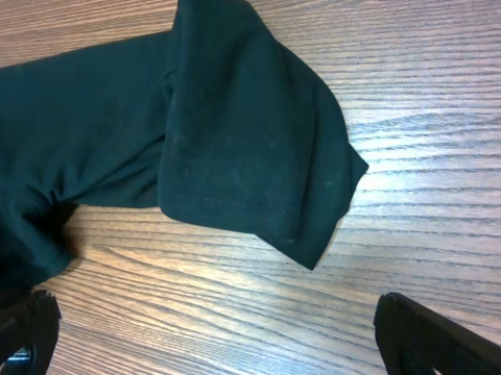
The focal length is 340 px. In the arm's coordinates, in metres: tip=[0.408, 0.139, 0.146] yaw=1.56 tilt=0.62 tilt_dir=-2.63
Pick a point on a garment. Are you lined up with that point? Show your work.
Garment: at (181, 119)
Where the gripper would land if it went straight down: (290, 257)
Offset right in the image ≈ -0.070 m
Offset up in the image ≈ 0.096 m
Image right, in the arm's axes = (cos(yaw), sin(yaw)) = (cos(1.56), sin(1.56)) = (0.011, 1.000)
Image up, in the arm's axes = (-sin(yaw), cos(yaw)) = (-1.000, 0.011)
Move = offset right × image right + offset up × image up = -0.070 × (0.011, 1.000) + 0.096 × (-1.000, 0.011) = (-0.097, -0.069) m
Target = tip + move = (0.408, 0.139) + (-0.097, -0.069) = (0.311, 0.070) m
Distance to move = √((-0.097)² + (-0.069)²) = 0.119 m
Lined up (within 0.02 m)? 0.119 ≥ 0.02, so no
